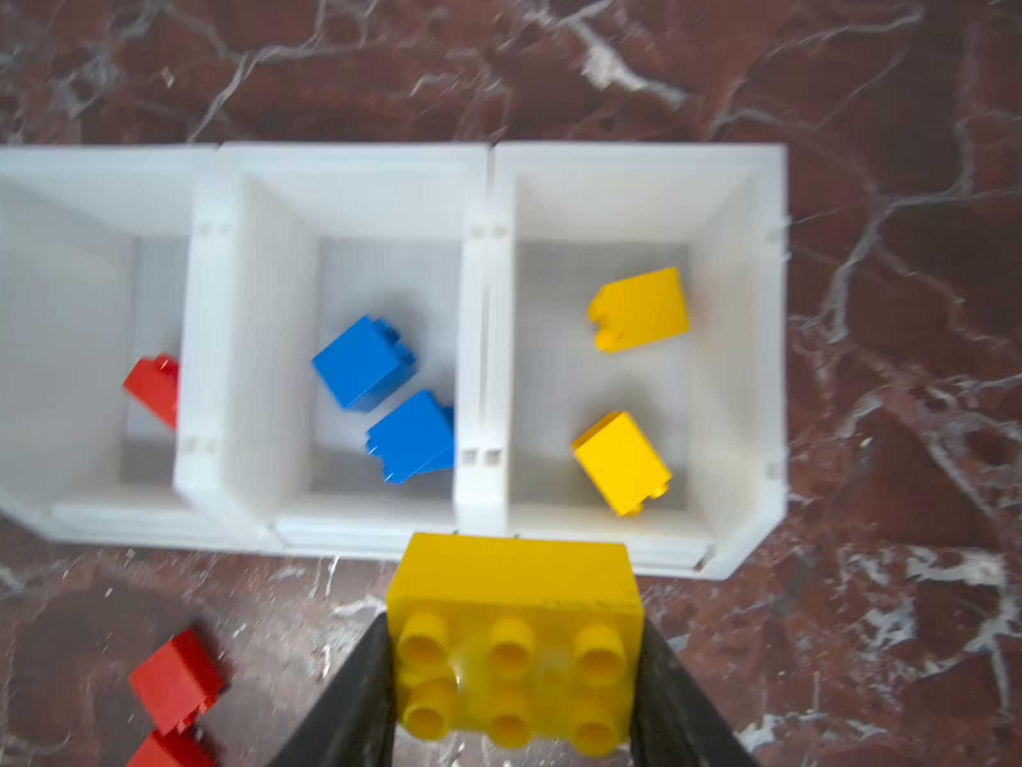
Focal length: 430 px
How about the small yellow lego seen at [630, 475], does it exceed 2 centimetres across? Answer: yep
Give the depth of the small yellow lego seen at [630, 475] relative to the camera. Reply in plain English. Answer: Roughly 21.7 centimetres from the viewpoint.
Can you tell how far the small yellow brick seen at [515, 619] is from the camera? Reply in plain English. Answer: Its depth is about 8.1 centimetres.
